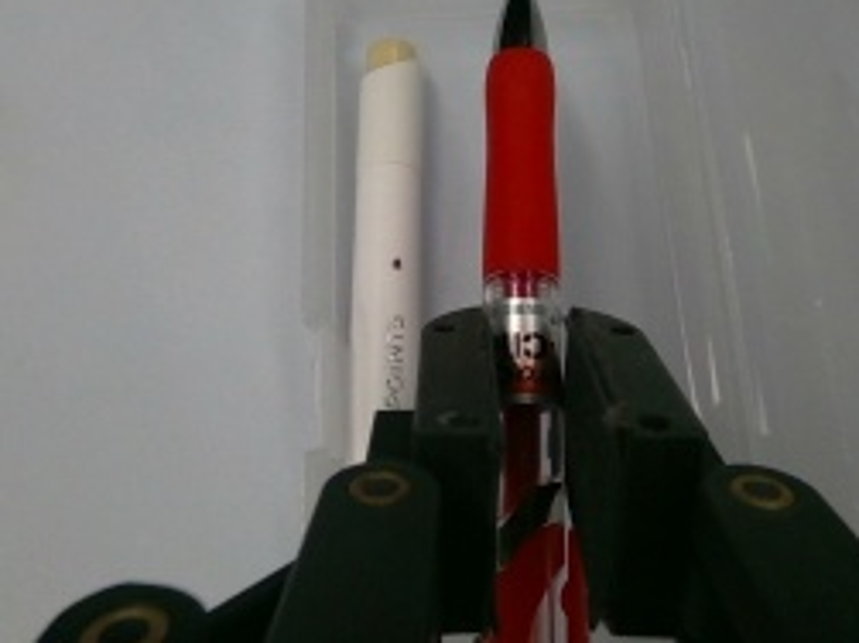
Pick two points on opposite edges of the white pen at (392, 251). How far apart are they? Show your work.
Physical span: about 1.2 cm
Opposite edges: (355, 250), (420, 252)
Apparent span = sqrt((420 - 355)^2 + (252 - 250)^2) = 65 px
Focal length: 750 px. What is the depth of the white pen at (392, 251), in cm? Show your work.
Distance from the camera = focal length * physical span / apparent span = 750 * 1.2 / 65 = 13.8 cm
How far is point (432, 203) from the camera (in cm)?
15.2
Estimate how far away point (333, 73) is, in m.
0.161
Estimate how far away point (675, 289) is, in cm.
14.6
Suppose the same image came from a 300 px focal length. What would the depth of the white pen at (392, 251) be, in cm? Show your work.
Distance from the camera = focal length * physical span / apparent span = 300 * 1.2 / 65 = 5.5 cm
